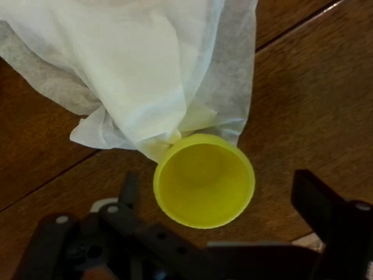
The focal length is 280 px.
The spot at pixel (56, 217) is it farther from camera than the dark table at pixel (325, 116)? Answer yes or no.
no
Work out whether the spot at pixel (110, 16) or the spot at pixel (339, 39) is the more distant one.
That would be the spot at pixel (339, 39).
What's the z-distance of the spot at pixel (76, 115) from the camera?
The spot at pixel (76, 115) sits about 19.2 centimetres away.
What's the z-distance of the spot at pixel (336, 172) from the camera?
Its depth is about 21.0 centimetres.
The dark table at pixel (325, 116) is how far from the spot at pixel (336, 172)?
I get 4.3 centimetres.
